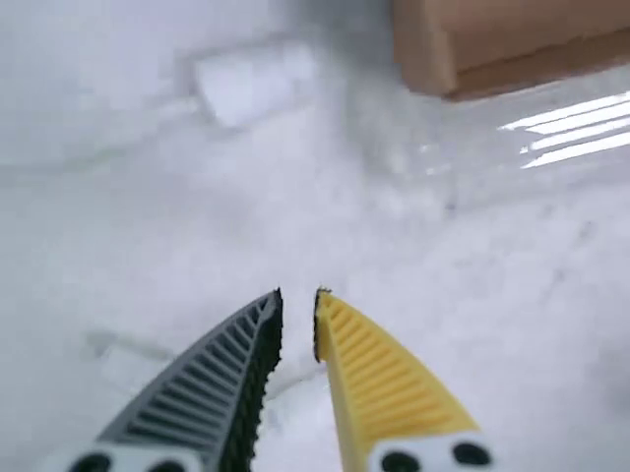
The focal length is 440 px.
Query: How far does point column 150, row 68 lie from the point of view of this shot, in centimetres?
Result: roughly 17.0 cm
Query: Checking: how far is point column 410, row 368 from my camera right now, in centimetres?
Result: roughly 10.1 cm
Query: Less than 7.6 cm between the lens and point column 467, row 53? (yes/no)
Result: no
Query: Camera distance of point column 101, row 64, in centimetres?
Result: roughly 17.0 cm
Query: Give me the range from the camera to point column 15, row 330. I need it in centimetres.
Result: roughly 20.0 cm
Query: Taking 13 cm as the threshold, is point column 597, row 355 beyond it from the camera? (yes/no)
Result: yes
